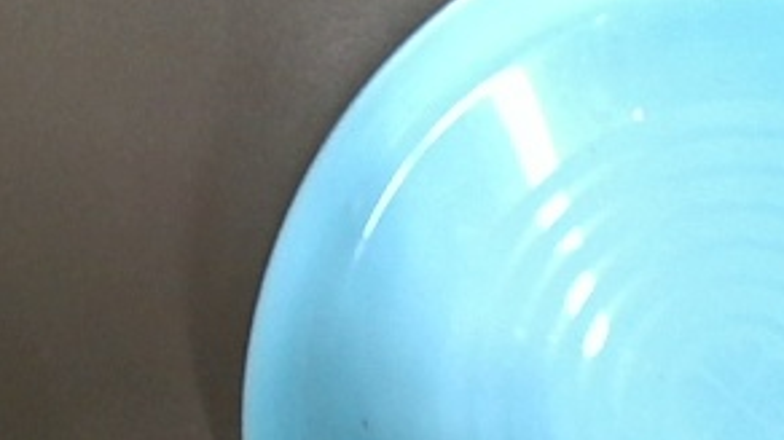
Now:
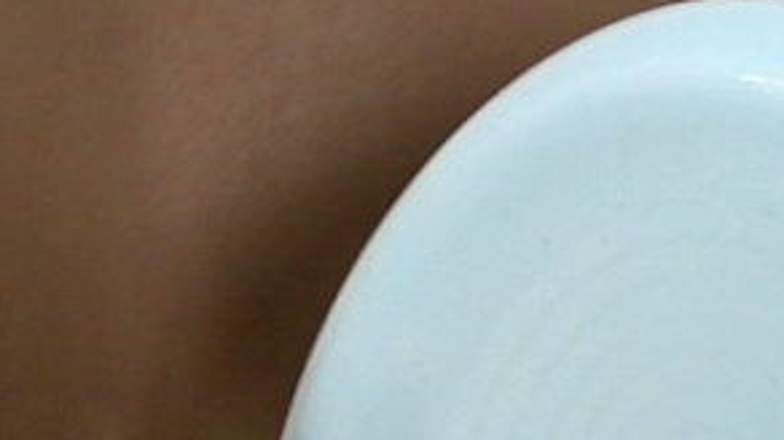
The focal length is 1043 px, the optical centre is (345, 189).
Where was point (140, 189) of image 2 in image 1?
out of view
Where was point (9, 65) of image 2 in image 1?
out of view
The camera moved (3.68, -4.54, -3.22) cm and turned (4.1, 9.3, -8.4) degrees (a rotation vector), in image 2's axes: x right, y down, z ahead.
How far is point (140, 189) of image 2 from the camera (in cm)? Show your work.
Same point in image 1: out of view, so can't triangulate
Estimated depth ≈ 22.9 cm
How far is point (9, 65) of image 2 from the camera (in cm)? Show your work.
Same point in image 1: out of view, so can't triangulate
Estimated depth ≈ 22.4 cm
